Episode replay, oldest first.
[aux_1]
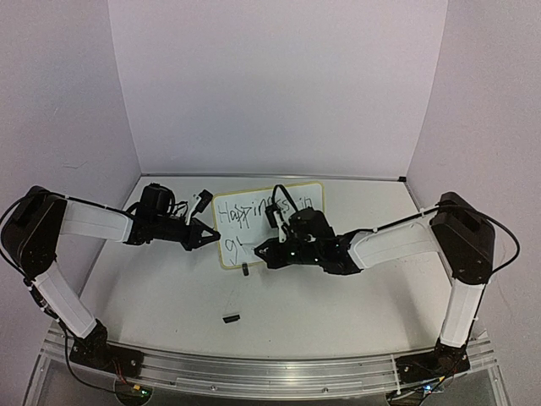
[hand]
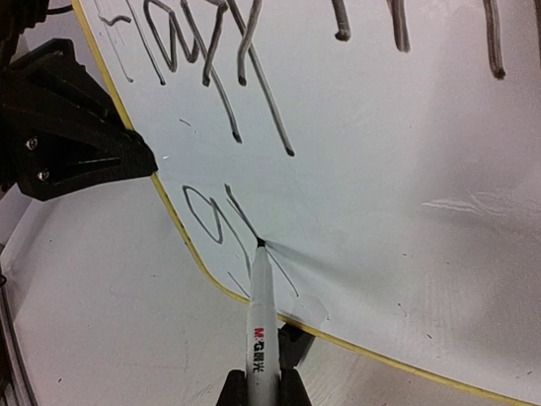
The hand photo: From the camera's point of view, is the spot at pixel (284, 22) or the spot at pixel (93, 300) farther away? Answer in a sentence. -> Depth comparison of the spot at pixel (93, 300) and the spot at pixel (284, 22): the farther is the spot at pixel (93, 300).
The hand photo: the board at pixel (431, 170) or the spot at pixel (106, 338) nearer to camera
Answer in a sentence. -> Out of the board at pixel (431, 170) and the spot at pixel (106, 338), closest to the camera is the board at pixel (431, 170).
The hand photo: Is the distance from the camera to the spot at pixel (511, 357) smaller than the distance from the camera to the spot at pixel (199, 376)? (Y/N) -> Y.
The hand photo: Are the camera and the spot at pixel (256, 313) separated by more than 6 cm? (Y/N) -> Y.
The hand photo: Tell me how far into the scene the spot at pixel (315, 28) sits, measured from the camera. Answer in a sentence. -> Along the camera's viewing axis, the spot at pixel (315, 28) is 6.8 cm out.
